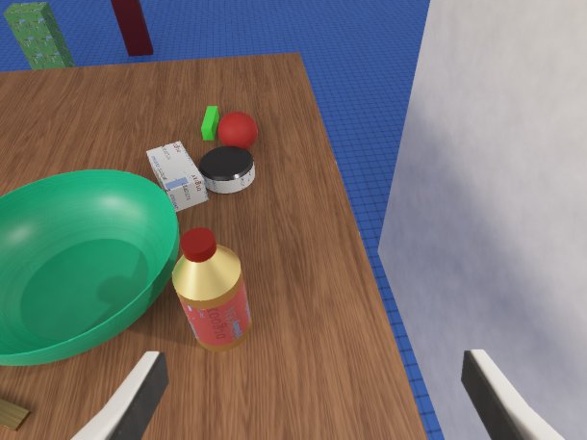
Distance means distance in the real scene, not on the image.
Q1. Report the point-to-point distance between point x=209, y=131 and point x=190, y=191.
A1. Approx. 0.167 m.

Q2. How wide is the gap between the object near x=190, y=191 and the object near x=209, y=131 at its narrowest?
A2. Approx. 0.064 m.

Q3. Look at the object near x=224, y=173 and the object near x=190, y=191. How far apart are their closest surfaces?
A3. Approx. 0.005 m.

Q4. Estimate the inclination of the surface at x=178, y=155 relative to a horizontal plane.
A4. Approx. 0 degrees.

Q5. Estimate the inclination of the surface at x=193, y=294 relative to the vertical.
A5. Approx. 32 degrees.

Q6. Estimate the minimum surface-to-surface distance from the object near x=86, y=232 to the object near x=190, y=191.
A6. Approx. 0.029 m.

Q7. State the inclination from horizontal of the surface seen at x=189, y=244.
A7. Approx. 0 degrees.

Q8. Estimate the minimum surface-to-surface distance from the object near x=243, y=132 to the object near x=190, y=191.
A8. Approx. 0.063 m.

